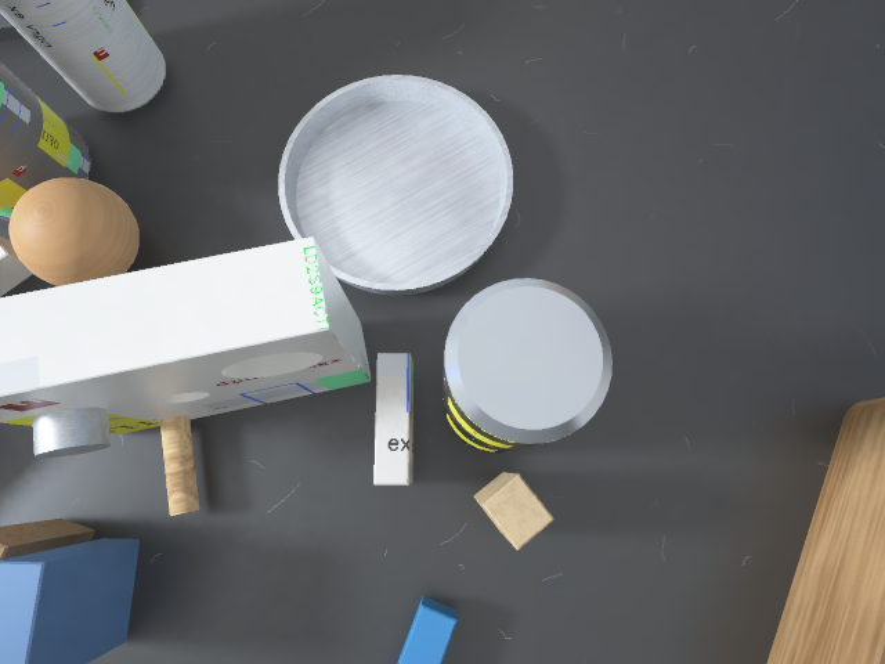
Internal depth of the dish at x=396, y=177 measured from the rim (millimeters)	16 millimetres
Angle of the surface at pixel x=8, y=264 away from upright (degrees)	0°
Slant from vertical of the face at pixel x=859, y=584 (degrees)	0°
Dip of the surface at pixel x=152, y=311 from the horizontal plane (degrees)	0°
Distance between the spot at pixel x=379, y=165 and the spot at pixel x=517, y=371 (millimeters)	200 millimetres
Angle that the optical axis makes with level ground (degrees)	77°
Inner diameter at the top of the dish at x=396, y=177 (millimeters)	121 millimetres
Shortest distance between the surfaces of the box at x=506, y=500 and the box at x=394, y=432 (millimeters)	32 millimetres
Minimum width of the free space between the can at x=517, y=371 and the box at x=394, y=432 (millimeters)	16 millimetres
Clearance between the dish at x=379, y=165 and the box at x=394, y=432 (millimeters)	36 millimetres
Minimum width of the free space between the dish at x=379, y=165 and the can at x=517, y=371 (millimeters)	40 millimetres
